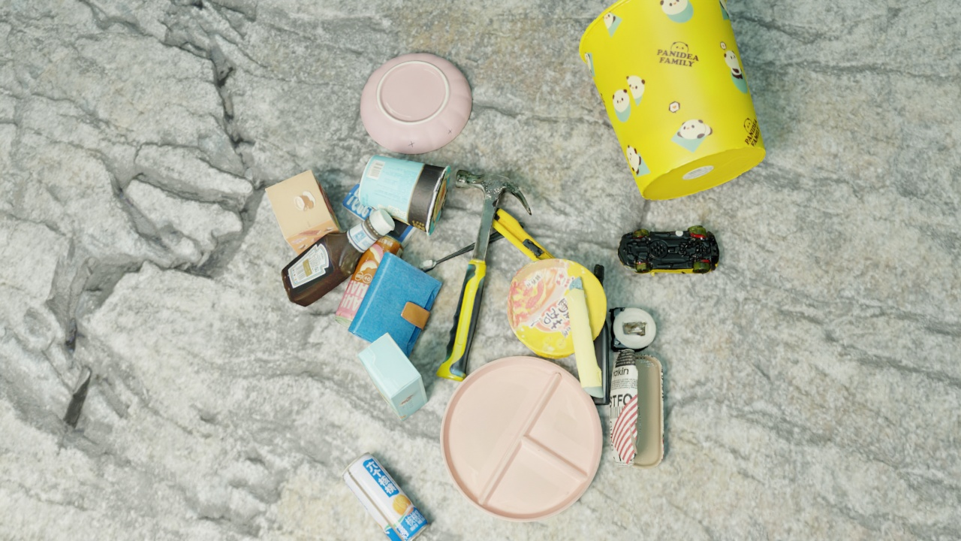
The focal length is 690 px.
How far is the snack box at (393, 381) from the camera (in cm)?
94.7
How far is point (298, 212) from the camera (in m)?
1.04
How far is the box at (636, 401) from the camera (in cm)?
97.0
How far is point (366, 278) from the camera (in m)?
1.02
